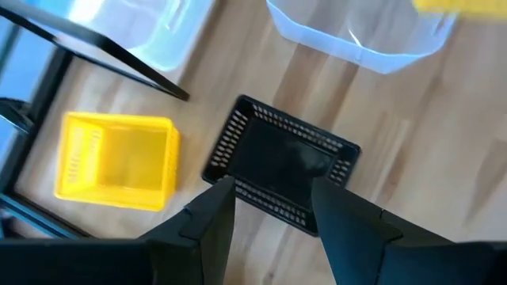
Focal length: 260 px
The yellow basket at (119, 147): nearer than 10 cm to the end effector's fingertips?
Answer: No
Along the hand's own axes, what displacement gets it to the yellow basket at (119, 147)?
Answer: Left by 21.8 cm, then down by 8.1 cm, then forward by 26.5 cm
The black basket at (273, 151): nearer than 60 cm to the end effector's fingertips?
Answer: Yes
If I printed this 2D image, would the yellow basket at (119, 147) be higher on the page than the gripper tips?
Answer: Yes
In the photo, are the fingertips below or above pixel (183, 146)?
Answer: Below
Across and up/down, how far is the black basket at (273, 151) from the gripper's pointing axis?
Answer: Right by 1.4 cm, then down by 7.5 cm
